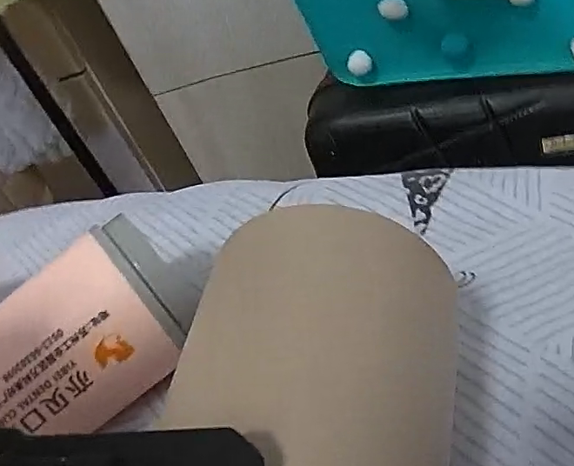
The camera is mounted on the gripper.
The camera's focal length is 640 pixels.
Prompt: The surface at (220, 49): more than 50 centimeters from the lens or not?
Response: Yes

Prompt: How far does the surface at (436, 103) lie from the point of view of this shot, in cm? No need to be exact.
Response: I'd estimate 66 centimeters.

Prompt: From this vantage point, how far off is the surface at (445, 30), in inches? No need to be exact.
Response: 24 inches, roughly.

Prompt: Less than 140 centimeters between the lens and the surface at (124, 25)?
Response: Yes

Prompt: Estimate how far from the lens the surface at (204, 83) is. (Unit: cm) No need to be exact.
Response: That's 95 centimeters.

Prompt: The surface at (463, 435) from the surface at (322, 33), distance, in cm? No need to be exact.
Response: Roughly 55 centimeters.

